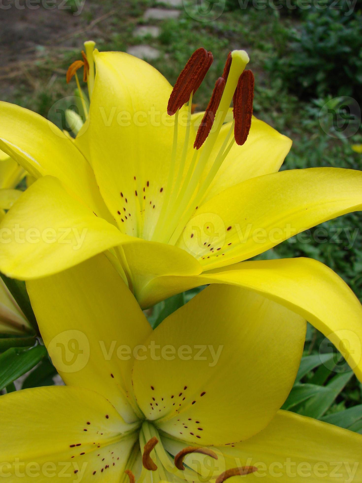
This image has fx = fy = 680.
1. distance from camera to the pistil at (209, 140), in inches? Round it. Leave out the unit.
9
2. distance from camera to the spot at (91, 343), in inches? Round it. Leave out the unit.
8
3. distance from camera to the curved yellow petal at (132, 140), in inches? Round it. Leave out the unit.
9
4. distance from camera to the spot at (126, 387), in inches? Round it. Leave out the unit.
9
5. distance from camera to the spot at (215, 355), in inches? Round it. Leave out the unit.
8
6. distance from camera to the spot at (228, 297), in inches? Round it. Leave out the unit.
8
